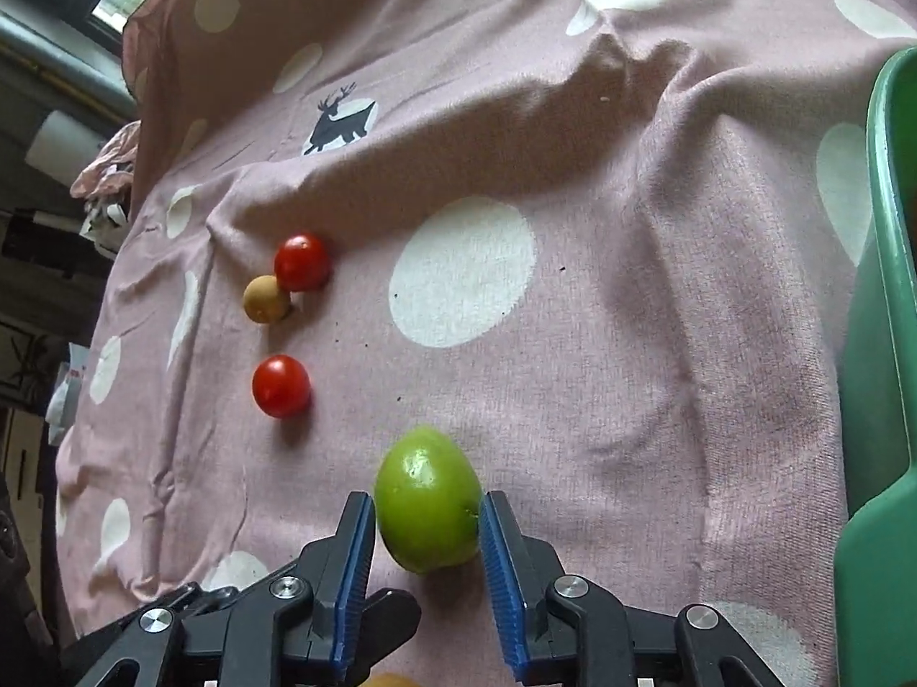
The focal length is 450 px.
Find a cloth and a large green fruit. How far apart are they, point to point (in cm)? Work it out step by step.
Cloth: pixel (569, 138), depth ≈ 15.2 cm
Large green fruit: pixel (429, 492), depth ≈ 11.9 cm
Offset across the image ≈ 14.2 cm
Depth offset = 15.2 - 11.9 = 3.3 cm
Distance = √(offset across the image² + depth offset²) = √(14.2² + 3.3²) = 14.6 cm
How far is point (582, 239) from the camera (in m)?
0.154
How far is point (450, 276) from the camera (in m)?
0.183
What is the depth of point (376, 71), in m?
0.272
